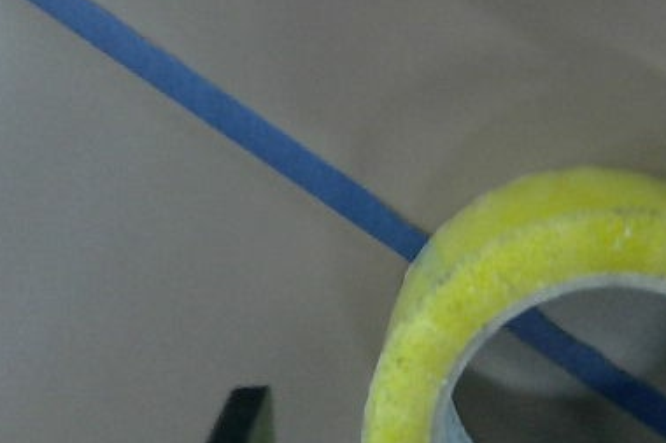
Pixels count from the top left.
Viewed through the wrist-mounted camera, the roll at [549, 228] is displaced vertically from the gripper's boresight by 3.3 cm up.
Counting only the direction the gripper points, the roll at [549, 228] is ahead of the jaw tips by 1.8 cm.
Horizontally, the roll at [549, 228] is offset from the gripper to the right.
